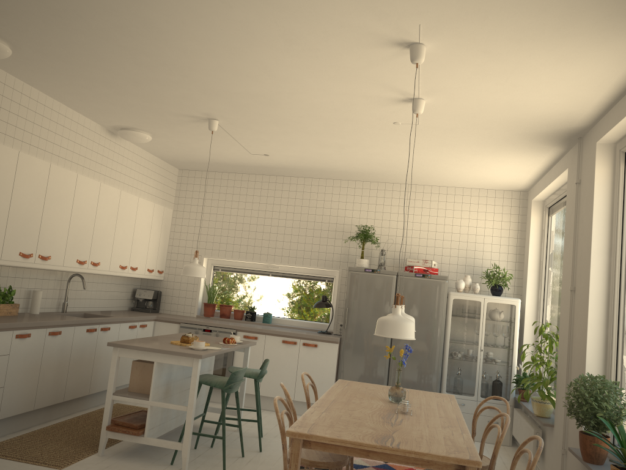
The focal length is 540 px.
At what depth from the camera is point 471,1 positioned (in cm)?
264

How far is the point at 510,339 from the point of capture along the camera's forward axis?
5.98 m

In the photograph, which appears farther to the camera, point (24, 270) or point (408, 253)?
point (408, 253)

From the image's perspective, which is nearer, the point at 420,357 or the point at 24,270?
the point at 24,270

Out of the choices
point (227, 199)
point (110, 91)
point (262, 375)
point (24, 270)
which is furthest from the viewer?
point (227, 199)

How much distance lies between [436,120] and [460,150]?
86 cm

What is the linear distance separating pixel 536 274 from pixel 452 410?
3254 millimetres

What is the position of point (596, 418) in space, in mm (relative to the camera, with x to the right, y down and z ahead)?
(1792, 1184, 3421)

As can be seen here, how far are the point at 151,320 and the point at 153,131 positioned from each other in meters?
2.34

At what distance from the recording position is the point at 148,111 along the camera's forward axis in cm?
498

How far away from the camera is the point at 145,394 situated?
4300 mm

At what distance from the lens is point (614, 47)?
2.94 m

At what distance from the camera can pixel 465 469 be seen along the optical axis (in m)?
2.51

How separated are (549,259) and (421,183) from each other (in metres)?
1.74

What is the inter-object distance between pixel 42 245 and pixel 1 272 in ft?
1.45

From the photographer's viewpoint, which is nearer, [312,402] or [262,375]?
[262,375]

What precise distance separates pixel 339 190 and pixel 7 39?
4.19m

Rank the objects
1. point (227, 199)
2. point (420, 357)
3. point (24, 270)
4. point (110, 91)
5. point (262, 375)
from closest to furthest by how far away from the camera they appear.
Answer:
point (110, 91), point (262, 375), point (24, 270), point (420, 357), point (227, 199)

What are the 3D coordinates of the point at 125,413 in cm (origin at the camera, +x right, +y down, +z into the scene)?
(-190, 184, 547)

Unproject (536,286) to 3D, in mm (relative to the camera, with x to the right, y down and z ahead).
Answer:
(2553, 636, 6194)

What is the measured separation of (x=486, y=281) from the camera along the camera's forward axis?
6.25 m

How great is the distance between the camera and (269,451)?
476 cm

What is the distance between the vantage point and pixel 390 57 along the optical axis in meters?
3.35
